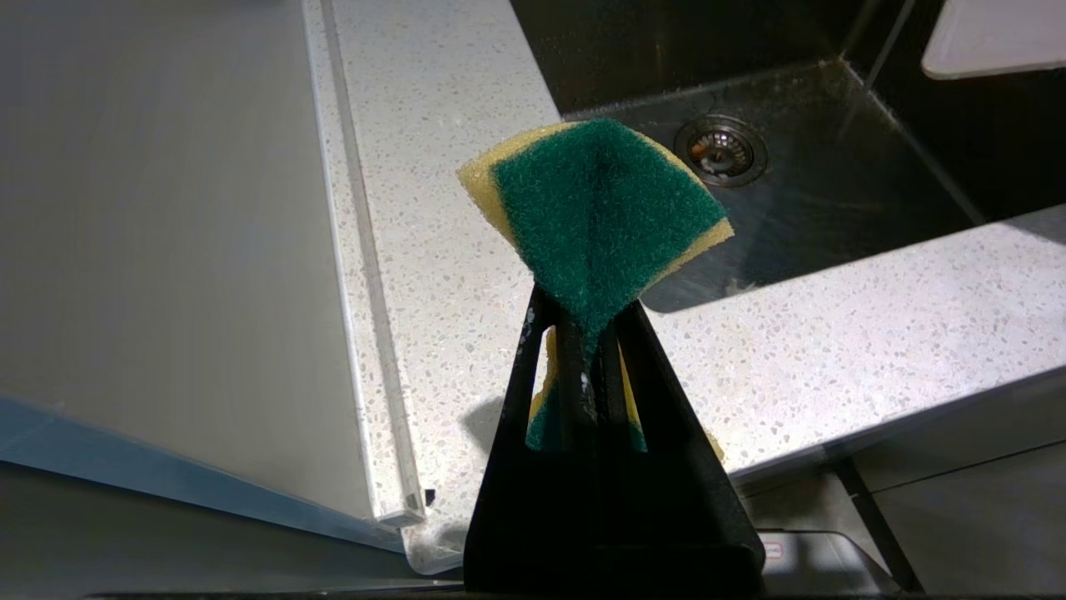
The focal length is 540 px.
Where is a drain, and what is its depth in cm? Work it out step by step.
Location: (719, 148)
Opposite edges: (693, 120), (752, 180)
Apparent size = sqrt((752 - 693)**2 + (180 - 120)**2) = 84 px
Actual size ~ 11.4 cm
Distance from the camera = focal length * actual size / apparent size = 540 * 11.4 / 84 = 73.3 cm
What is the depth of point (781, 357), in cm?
31.0
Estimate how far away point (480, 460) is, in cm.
29.3
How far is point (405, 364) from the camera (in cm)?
32.4
